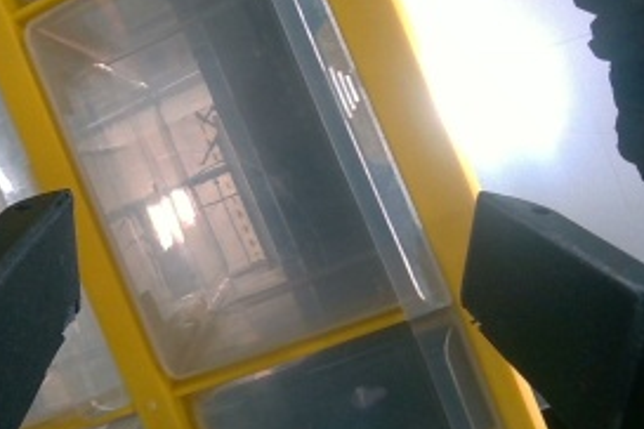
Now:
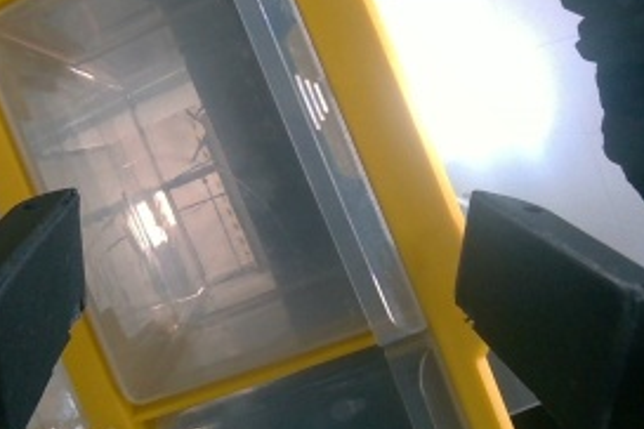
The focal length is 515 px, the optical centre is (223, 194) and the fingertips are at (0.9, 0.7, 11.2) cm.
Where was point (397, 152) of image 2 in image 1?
[423, 138]
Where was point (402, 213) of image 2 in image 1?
[428, 196]
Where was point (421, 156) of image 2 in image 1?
[445, 144]
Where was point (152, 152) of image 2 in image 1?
[175, 149]
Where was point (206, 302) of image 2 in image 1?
[230, 292]
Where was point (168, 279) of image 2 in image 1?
[196, 270]
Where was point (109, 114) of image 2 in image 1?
[135, 112]
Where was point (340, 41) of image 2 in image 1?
[369, 35]
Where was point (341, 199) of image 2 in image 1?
[372, 182]
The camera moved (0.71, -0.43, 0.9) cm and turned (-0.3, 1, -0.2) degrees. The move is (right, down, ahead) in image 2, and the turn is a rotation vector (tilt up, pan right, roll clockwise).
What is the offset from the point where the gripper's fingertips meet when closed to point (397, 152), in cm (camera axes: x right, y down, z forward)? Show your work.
In image 1: (423, 138)
Lens distortion: small
Without the rotation = (423, 138) rotated by (0.3, -1, 0.2) degrees = (413, 136)
Disparity in x = 413 - 397 = 16 px
Pixels from centre = 413 - 223 = 190 px
Depth = (focal length × move right - pixels from centre × move ahead) / disparity = (515 × 0.71 - 190 × 0.9) / 16 = (365.65 - 171) / 16 = 194.65 / 16 = 12.2 cm
Right of the camera = (x - centre x) × depth / focal length = (397 - 223) × 12.2 / 515 = 4.1 cm
Down from the camera = (y - centre y) × depth / focal length = (152 - 194) × 12.2 / 515 = -1.0 cm
From the fingertips = (right, down, depth) - fingertips = (4.1, -1.0, 12.2) - (0.9, 0.7, 11.2) = (3.2, -1.7, 1.0) cm
Is that point where the fingertips would close? maybe
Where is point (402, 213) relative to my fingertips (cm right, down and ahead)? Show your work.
In image 1: (428, 196)
Lens distortion: small
Without the rotation = (428, 196) rotated by (0.3, -1, 0.2) degrees = (418, 194)
Disparity in y = 194 - 213 = -19 px
Pixels from centre = 194 - 194 = 0 px
Depth = (focal length × move down - pixels from centre × move ahead) / disparity = (515 × (-0.43) - 0 × 0.9) / (-19) = (-221.45 - 0) / (-19) = -221.45 / (-19) = 11.7 cm
Right of the camera = (x - centre x) × depth / focal length = (402 - 223) × 11.7 / 515 = 4.1 cm
Down from the camera = (y - centre y) × depth / focal length = (213 - 194) × 11.7 / 515 = 0.4 cm
From the fingertips = (right, down, depth) - fingertips = (4.1, 0.4, 11.7) - (0.9, 0.7, 11.2) = (3.2, -0.3, 0.5) cm
Is that point where the fingertips would close? maybe
